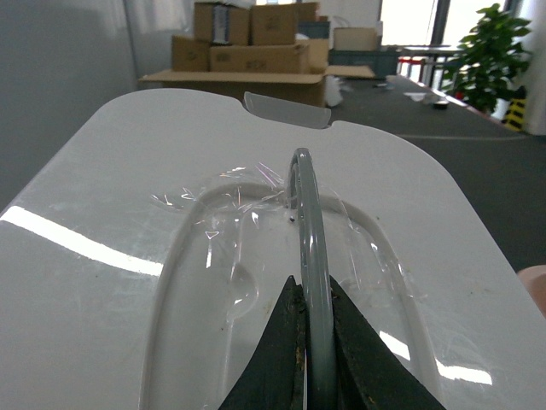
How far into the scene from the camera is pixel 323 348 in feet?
0.24

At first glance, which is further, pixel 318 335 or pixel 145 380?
pixel 145 380

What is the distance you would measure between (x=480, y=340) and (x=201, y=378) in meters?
0.10

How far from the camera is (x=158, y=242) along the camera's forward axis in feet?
0.48

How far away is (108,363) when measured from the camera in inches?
4.22

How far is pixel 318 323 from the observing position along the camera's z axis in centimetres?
7.7

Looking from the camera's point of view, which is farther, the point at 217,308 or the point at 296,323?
the point at 217,308

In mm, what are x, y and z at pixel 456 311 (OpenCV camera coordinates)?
(72, 40, 138)

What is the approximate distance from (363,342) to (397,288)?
0.265ft

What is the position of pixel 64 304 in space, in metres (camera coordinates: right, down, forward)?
(-0.075, 0.032, 0.120)

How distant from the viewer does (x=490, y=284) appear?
0.494 feet

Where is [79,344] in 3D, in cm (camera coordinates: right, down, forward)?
(-6.5, 4.3, 11.1)

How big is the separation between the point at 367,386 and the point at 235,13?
42.36 inches

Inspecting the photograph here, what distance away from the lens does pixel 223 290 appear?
5.32 inches

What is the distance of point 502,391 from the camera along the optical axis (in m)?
0.12

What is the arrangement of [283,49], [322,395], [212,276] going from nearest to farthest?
1. [322,395]
2. [212,276]
3. [283,49]

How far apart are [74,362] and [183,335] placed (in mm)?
34

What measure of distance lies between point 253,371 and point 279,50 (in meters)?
0.99

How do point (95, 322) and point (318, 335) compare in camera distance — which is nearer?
point (318, 335)

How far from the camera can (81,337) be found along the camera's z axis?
112 millimetres

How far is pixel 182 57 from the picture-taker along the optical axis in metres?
1.01

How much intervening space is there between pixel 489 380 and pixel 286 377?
0.09m

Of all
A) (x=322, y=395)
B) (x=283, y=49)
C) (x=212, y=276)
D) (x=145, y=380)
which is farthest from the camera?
(x=283, y=49)
